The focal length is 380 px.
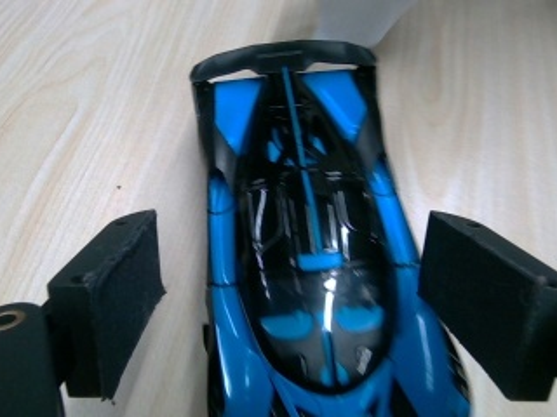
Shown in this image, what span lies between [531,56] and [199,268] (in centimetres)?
18.7

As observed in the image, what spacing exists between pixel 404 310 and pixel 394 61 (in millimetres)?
135

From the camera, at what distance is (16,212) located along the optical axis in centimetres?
14.4

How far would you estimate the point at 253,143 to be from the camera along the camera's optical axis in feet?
0.379

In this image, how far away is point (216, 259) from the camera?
101mm

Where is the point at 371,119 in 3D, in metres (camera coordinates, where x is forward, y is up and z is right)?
(0.121, 0.028, 0.029)

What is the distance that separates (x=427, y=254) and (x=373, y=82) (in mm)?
67

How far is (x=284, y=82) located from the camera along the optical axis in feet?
0.404

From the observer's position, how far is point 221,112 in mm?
126

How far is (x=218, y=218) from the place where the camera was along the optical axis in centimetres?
11.4

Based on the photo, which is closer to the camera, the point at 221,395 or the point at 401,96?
the point at 221,395

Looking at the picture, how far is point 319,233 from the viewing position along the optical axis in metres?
0.100

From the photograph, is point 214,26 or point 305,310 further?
point 214,26

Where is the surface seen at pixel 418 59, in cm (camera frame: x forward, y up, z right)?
(18.7, 7.2, 6.8)

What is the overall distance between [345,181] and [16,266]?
0.401ft

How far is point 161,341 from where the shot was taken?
123 mm

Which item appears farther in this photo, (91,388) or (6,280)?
(6,280)

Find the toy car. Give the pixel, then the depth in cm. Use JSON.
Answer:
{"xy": [315, 287], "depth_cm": 9.5}
